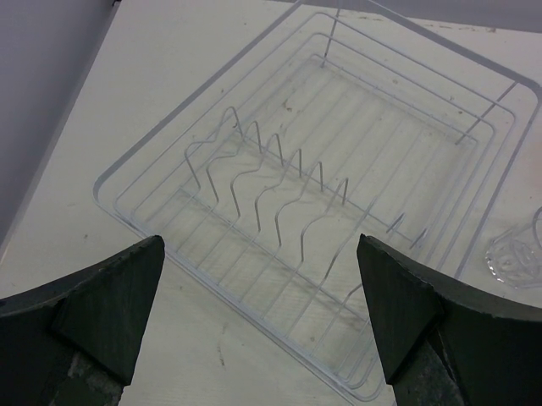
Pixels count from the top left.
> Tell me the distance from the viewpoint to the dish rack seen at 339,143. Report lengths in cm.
46.0
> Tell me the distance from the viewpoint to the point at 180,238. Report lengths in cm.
39.0
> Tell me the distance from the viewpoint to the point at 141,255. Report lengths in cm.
12.2
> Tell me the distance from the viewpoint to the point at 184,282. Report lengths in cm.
37.0
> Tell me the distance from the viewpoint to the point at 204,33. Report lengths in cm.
53.8
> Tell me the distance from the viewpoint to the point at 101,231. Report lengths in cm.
39.0
